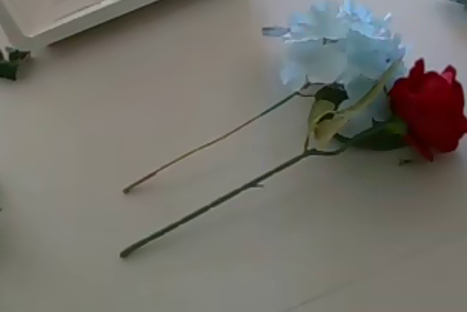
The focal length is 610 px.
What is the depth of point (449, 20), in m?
0.684
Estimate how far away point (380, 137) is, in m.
0.568
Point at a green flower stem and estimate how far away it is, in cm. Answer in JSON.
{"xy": [255, 183], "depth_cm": 57.6}
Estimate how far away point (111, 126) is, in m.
0.683
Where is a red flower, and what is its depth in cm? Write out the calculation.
Location: (433, 111)
Edge pixels: (414, 67), (447, 151)
Apparent span = √((447 - 414)² + (151 - 67)²) = 90 px
Actual span ≈ 8.0 cm
Depth = focal length · actual span / apparent span = 610 · 8.0 / 90 = 54.2 cm
